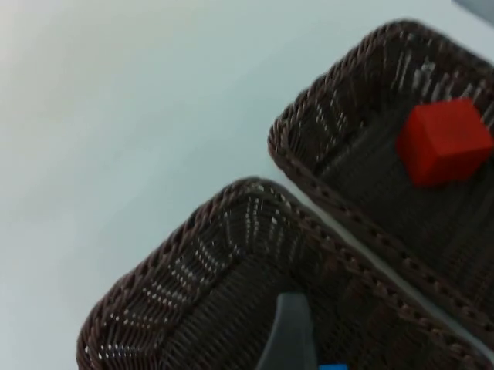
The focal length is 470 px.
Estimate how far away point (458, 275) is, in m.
0.374
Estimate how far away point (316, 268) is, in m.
0.362
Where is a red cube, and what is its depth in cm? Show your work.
Location: (444, 142)
Opposite edges: (437, 102), (451, 181)
Span in the image = √((451 - 437)² + (181 - 102)²) = 80 px
Actual span ≈ 6.7 cm
Distance from the camera = focal length × actual span / span in the image = 470 × 6.7 / 80 = 39.4 cm
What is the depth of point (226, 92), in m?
0.477
